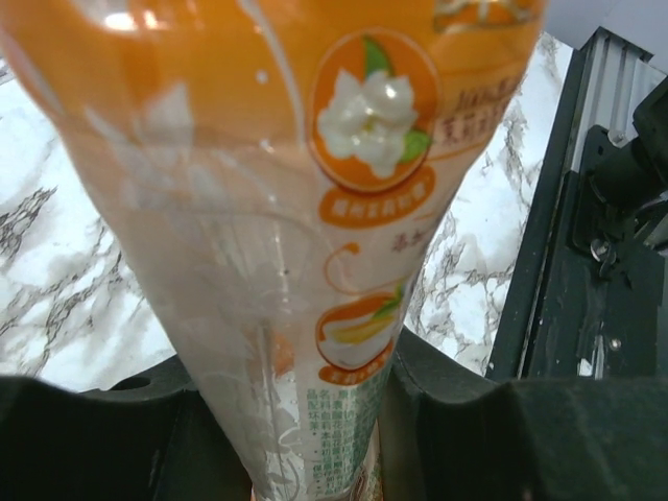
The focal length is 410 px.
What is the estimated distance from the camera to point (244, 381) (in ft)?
0.210

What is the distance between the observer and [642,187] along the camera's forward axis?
41.0 centimetres

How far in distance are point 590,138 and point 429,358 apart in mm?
528

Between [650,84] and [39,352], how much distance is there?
0.798 m

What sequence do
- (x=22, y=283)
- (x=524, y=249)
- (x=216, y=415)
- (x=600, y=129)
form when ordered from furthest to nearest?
(x=600, y=129)
(x=524, y=249)
(x=22, y=283)
(x=216, y=415)

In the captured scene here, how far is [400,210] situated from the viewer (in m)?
0.052

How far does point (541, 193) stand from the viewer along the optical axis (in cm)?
45.0

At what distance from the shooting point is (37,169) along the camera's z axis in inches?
12.56

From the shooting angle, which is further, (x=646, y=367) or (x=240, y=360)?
(x=646, y=367)

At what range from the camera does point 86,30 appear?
1.55 inches

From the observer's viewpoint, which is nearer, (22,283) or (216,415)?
(216,415)

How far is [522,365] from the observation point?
1.183 ft

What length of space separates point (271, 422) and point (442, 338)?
296mm

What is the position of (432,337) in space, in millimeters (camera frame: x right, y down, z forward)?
(80, 69, 343)

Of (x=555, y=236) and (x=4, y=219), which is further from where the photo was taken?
(x=555, y=236)

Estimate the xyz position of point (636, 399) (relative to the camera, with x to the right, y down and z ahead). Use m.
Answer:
(0.025, 0.012, 0.034)

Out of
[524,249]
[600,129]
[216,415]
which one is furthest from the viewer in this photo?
[600,129]

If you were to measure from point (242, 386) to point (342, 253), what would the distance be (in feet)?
0.095

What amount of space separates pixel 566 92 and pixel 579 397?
0.621 m

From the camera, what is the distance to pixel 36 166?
1.050 feet

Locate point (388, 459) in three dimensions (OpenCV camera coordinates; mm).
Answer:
(11, 42, 83)

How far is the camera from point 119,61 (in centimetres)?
4.0

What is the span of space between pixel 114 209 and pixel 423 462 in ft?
0.185
